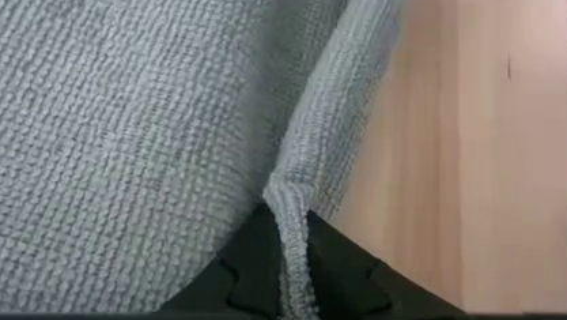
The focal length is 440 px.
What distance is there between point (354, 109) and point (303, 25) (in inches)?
1.29

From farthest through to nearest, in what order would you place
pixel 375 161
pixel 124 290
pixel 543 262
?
pixel 543 262 > pixel 375 161 > pixel 124 290

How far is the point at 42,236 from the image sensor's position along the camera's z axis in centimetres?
8.9

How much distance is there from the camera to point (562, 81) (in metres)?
0.186

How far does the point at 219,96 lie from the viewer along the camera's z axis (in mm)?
110

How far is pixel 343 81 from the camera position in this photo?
116mm

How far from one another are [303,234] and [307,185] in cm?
2.1

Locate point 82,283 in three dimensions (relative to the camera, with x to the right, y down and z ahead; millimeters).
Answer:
(-43, 26, 91)

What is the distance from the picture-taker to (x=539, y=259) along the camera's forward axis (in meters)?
0.170

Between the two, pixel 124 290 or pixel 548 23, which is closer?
pixel 124 290

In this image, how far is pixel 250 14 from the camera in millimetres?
117

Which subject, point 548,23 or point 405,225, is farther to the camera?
point 548,23

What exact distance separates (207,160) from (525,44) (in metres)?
0.141

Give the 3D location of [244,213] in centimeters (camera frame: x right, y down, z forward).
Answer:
(-1.0, 1.3, 11.2)

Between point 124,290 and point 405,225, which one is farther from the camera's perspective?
point 405,225

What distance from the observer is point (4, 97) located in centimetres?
9.1

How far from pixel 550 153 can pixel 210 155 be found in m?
0.138

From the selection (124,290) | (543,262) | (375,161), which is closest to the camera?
(124,290)

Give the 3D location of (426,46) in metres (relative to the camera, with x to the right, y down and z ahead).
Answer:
(0.048, -0.038, 0.152)

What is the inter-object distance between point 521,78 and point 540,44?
0.83 inches

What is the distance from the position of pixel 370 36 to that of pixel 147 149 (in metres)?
0.067

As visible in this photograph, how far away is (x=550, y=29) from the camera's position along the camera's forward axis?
0.613ft

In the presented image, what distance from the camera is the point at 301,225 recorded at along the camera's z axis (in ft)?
0.306
